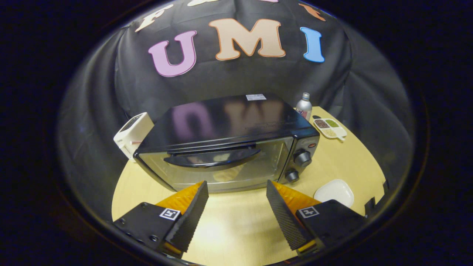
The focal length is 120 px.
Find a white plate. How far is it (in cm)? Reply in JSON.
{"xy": [334, 192], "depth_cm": 22.9}
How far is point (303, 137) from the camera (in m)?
0.172
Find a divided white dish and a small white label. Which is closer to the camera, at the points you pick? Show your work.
Divided white dish: pixel (330, 128), depth ≈ 45.9 cm
Small white label: pixel (255, 97), depth ≈ 30.2 cm
Comparison: 30.2 < 45.9
Closer to the camera: small white label
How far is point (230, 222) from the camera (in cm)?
22.0
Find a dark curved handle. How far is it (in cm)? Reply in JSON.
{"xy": [212, 157], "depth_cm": 16.5}
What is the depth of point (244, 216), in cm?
23.2
